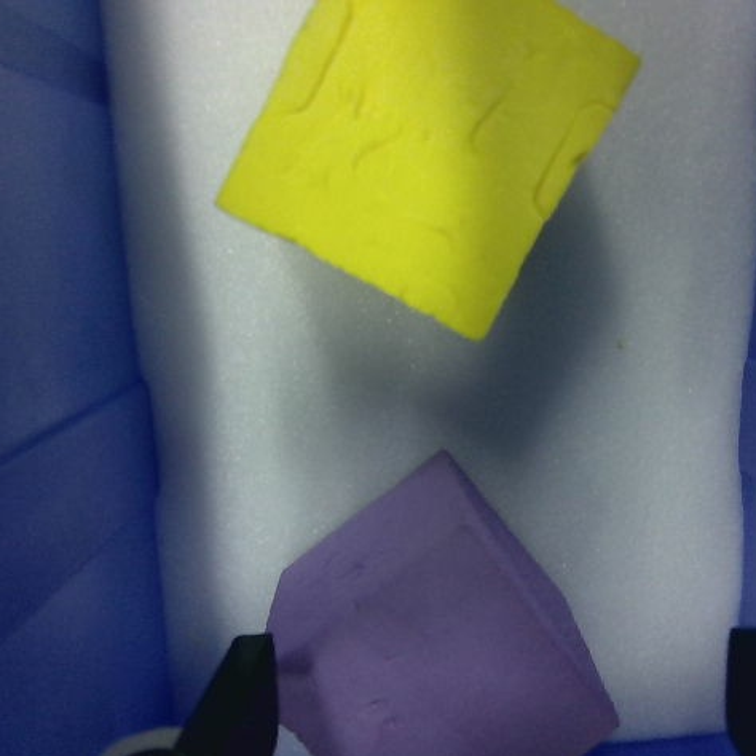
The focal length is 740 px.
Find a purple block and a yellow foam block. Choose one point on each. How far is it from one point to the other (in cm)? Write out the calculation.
Purple block: pixel (431, 646), depth ≈ 15.8 cm
Yellow foam block: pixel (418, 142), depth ≈ 13.7 cm
Offset across the image ≈ 10.1 cm
Depth offset = 15.8 - 13.7 = 2.1 cm
Straight-line distance = √(offset across the image² + depth offset²) = √(10.1² + 2.1²) = 10.3 cm
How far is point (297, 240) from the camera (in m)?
0.140
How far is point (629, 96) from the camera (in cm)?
19.6
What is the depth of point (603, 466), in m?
0.215
